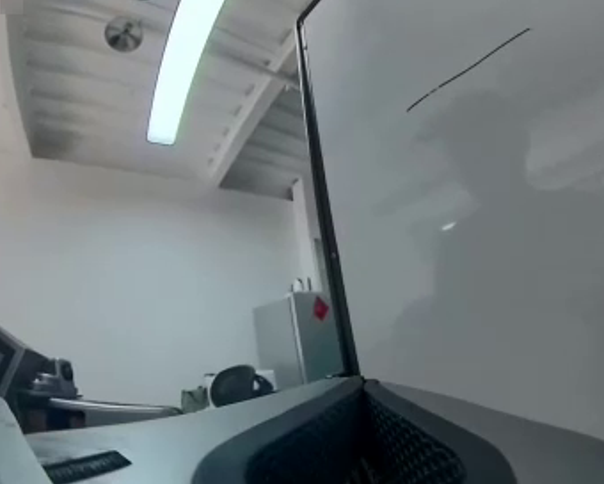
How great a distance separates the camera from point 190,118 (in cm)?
246.6

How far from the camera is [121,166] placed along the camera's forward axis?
2.807 metres

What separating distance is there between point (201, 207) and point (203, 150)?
0.635 meters

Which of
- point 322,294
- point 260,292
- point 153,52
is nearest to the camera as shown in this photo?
point 153,52

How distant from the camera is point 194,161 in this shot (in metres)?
3.046

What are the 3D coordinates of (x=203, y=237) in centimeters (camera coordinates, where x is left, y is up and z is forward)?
(108.9, 4.7, 300.0)

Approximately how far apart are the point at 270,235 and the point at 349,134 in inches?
124.90

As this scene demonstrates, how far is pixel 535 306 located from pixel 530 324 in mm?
12

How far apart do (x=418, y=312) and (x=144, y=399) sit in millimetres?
2754

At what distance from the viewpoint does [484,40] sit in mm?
163

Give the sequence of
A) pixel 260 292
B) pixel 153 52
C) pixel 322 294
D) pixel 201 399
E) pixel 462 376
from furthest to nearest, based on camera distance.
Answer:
pixel 260 292 → pixel 322 294 → pixel 201 399 → pixel 153 52 → pixel 462 376

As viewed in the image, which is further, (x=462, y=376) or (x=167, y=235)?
(x=167, y=235)

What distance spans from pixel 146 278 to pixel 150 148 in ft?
4.296

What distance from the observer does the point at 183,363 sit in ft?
7.901

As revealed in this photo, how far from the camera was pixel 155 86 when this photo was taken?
1568 mm

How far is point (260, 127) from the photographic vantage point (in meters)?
2.777

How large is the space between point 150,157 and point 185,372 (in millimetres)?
2198

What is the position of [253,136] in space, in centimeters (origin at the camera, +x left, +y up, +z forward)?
(56.1, 114.7, 289.7)

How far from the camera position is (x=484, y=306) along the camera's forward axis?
0.510ft

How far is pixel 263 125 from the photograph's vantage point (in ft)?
9.033

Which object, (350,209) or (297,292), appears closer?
(350,209)

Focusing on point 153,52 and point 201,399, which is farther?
point 201,399

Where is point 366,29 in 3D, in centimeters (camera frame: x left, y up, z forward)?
(-7.2, 28.1, 29.3)
